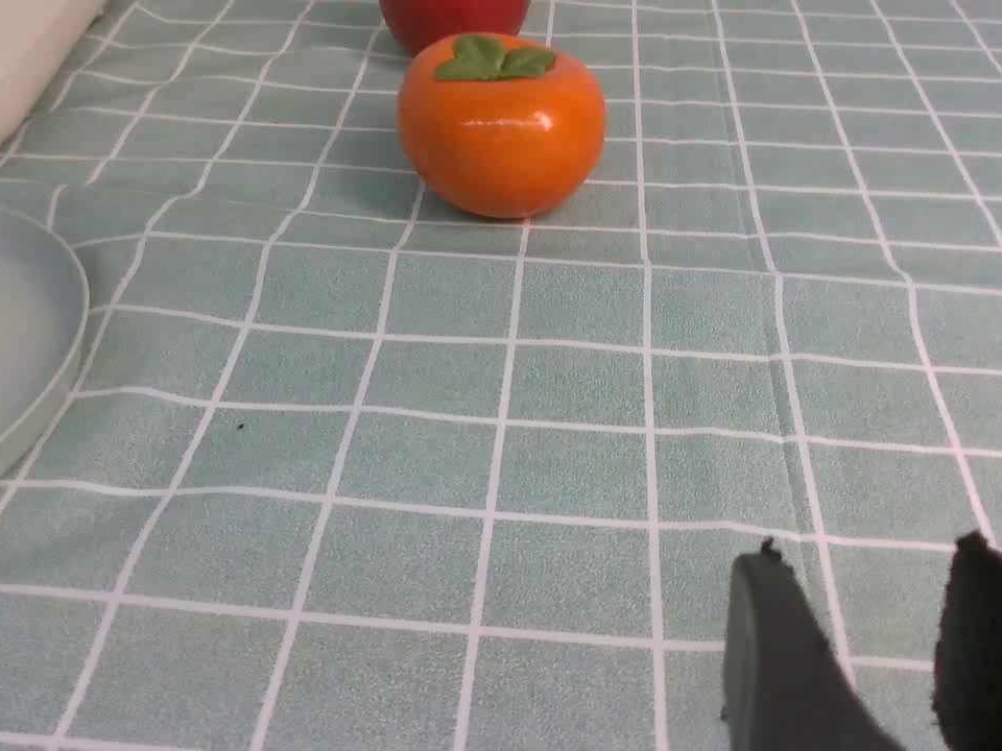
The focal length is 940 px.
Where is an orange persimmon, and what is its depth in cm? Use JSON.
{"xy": [503, 111], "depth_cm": 35.8}
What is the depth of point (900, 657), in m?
0.24
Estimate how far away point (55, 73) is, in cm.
46.9
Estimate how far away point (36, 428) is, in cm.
29.8
